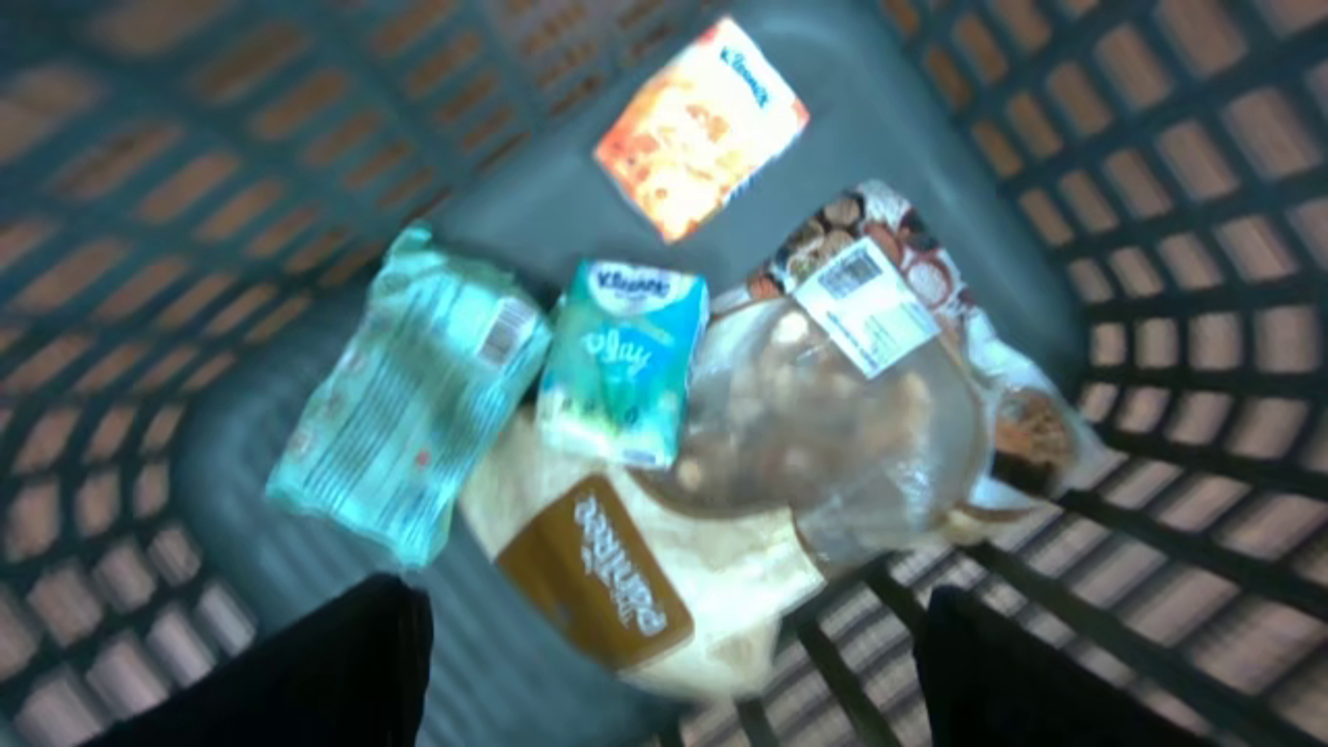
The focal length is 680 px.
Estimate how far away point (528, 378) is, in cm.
27.3
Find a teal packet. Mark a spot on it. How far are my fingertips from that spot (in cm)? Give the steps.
Where the fingertips would meet: pixel (659, 614), depth ≈ 9.5 cm
Teal packet: pixel (407, 411), depth ≈ 26.5 cm
Ahead = object depth − fingertip depth = 26.5 − 9.5 = 17.0 cm
Right of the fingertips ≈ -10.1 cm
Down from the fingertips ≈ -1.9 cm
Straight-line distance = √(ahead² + right² + down²) = √(17.0² + (-10.1)² + (-1.9)²) = 19.9 cm
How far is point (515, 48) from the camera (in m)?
0.211
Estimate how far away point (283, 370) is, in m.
0.280
